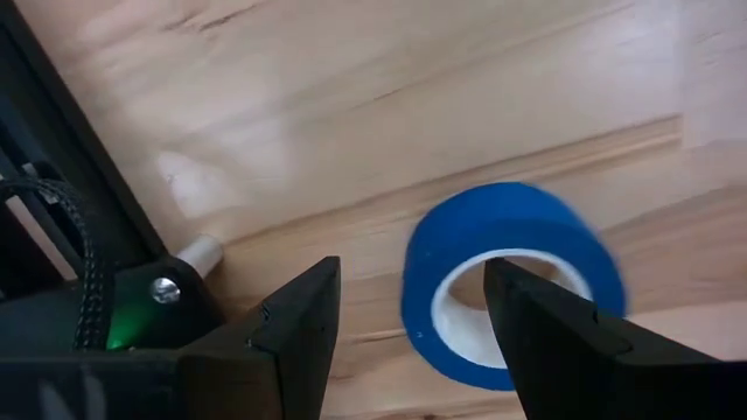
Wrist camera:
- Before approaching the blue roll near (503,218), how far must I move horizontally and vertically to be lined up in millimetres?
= right by 23 and up by 20
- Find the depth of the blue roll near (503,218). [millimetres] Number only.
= 99
